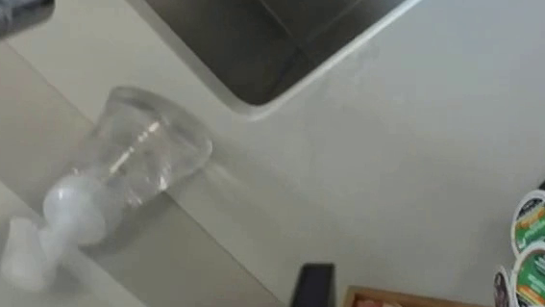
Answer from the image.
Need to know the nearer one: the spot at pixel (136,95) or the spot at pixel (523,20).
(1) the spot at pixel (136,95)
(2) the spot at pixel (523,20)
2
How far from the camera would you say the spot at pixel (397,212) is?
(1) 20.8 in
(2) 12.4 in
1
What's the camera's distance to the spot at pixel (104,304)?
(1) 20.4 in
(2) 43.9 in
1
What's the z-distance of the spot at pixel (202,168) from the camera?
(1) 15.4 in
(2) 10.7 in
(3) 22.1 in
3
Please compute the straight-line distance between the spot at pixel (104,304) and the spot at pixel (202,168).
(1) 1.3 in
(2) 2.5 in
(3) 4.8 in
3
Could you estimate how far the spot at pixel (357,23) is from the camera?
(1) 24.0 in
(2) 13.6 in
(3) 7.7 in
1
